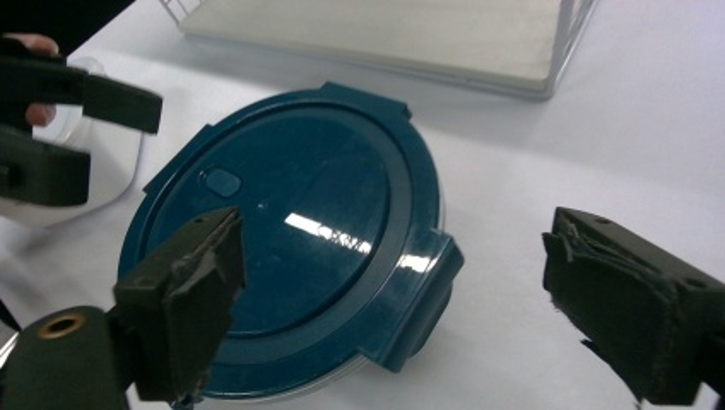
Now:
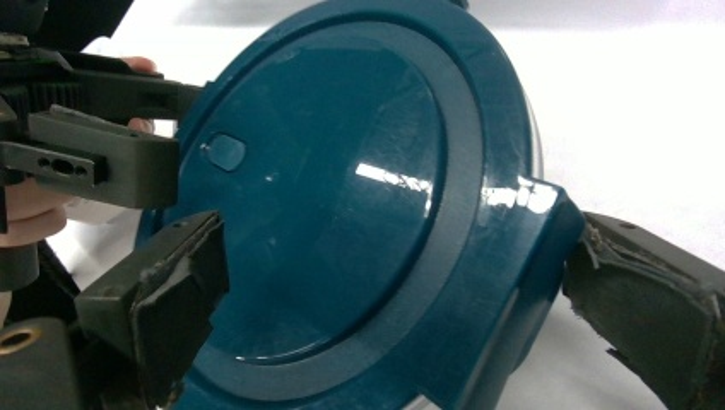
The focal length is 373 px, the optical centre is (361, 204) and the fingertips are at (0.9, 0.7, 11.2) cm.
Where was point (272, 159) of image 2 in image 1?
[264, 193]
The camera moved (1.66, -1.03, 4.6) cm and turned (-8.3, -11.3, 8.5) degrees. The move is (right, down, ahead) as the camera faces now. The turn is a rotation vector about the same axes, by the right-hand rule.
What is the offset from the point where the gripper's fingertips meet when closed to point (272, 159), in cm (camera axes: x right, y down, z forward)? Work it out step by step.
Match in image 1: (264, 193)
Lens distortion: small
Corrected for the turn = (264, 193) rotated by (8.3, 11.3, -8.5) degrees = (334, 148)
Parallax in x = 334 − 272 = 62 px
Pixels from centre = 334 − 361 = -27 px
Depth = (focal length × move right − pixels from centre × move ahead) ÷ parallax = (373 × 1.66 − (-27) × 4.6) ÷ 62 = (619.18 − (-124.2)) ÷ 62 = 743.38 ÷ 62 = 12.0 cm
Right of the camera = (x − centre x) × depth ÷ focal length = (272 − 361) × 12.0 ÷ 373 = -2.9 cm
Down from the camera = (y − centre y) × depth ÷ focal length = (159 − 204) × 12.0 ÷ 373 = -1.4 cm
From the fingertips = (right, down, depth) − fingertips = (-2.9, -1.4, 12.0) − (0.9, 0.7, 11.2) = (-3.8, -2.1, 0.8) cm
Is that point where the fingertips would close? maybe
